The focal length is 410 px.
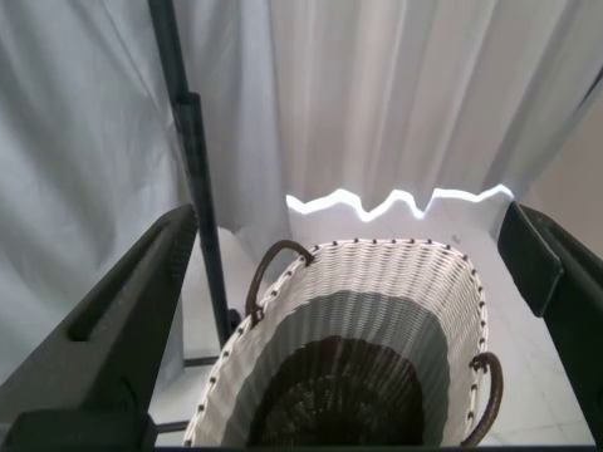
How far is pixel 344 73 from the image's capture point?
3.470 feet

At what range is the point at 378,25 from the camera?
0.97 m

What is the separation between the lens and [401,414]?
837 millimetres

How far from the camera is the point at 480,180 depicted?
1395 millimetres

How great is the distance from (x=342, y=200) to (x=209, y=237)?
883mm

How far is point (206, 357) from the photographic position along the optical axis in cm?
98.0

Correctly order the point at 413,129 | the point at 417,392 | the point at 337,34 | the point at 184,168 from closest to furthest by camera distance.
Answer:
the point at 184,168 → the point at 417,392 → the point at 337,34 → the point at 413,129

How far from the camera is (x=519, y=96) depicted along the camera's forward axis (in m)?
1.14

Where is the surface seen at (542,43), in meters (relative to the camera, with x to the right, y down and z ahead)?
(0.629, -0.478, 1.013)

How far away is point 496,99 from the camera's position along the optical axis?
3.725ft

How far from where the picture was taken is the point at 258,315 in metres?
0.57

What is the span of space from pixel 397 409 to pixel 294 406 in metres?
0.23

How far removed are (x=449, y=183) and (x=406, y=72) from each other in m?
0.48

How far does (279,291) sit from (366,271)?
0.648ft

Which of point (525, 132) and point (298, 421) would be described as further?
point (525, 132)

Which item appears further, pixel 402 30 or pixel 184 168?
pixel 402 30

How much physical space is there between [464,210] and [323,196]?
509 millimetres

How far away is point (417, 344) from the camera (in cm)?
80.9

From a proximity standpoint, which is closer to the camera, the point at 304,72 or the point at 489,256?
the point at 304,72

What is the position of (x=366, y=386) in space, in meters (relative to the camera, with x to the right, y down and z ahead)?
(0.149, 0.364, 0.909)

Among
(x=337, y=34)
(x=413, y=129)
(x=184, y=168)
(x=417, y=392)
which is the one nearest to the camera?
(x=184, y=168)

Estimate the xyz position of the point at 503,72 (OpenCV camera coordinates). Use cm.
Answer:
(55.1, -42.0, 106.7)

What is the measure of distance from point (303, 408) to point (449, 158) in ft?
2.85
